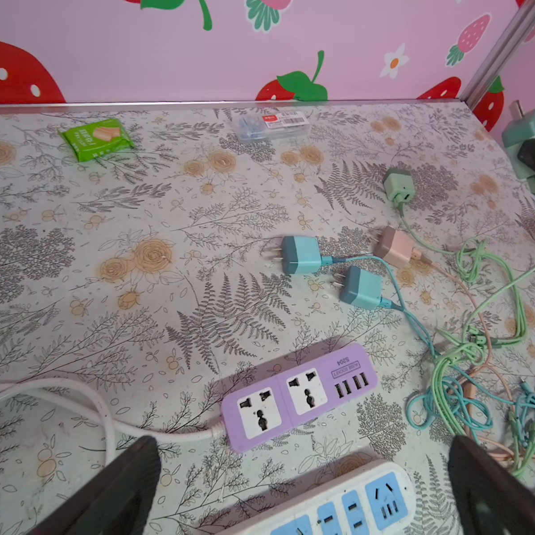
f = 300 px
Does reaching the plug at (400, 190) with the camera take a longer move than reaching the white power strip at (370, 498)?

yes

With image x growing to the right, if the target is the green packet at (94, 140) and the gripper is at the white power strip at (370, 498), is the error (target x minus gripper x) positive or negative?

negative

After mirroring the image top-to-bottom, which would appear higher, the plug or the purple power strip at (272, 405)?

the purple power strip

If I pad the canvas so the plug ends up centred, which side needs the extra padding, right or left?

right

In image coordinates where y increases downward, which object has the bigger y value: the plug or the white power strip at (370, 498)?

the white power strip

Sweeping your eyes across the image from left to right, which do you reach first, the white power strip at (370, 498) or the purple power strip at (272, 405)?

the purple power strip

